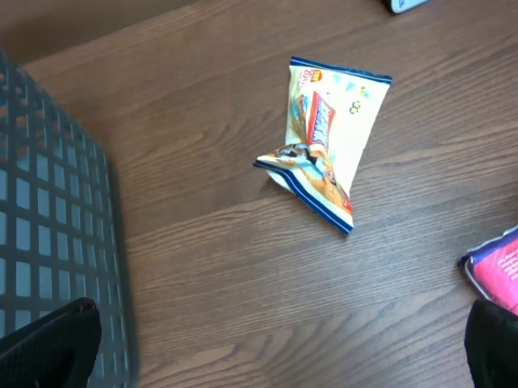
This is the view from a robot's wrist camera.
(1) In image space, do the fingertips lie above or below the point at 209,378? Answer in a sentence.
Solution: The fingertips appear above the point at 209,378 in the photo.
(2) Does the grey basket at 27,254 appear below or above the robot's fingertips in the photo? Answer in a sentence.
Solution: In the photo, the grey basket at 27,254 is above the robot's fingertips.
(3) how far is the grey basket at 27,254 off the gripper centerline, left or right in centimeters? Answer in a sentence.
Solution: The lateral offset of the grey basket at 27,254 from the gripper fingertips is 19.5 cm left.
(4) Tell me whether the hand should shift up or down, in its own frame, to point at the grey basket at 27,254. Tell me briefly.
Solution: The gripper should go down.
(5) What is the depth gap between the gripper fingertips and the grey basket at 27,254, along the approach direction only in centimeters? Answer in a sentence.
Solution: Only counting the approach direction, the grey basket at 27,254 is forward of the fingertip plane by 15.3 cm.
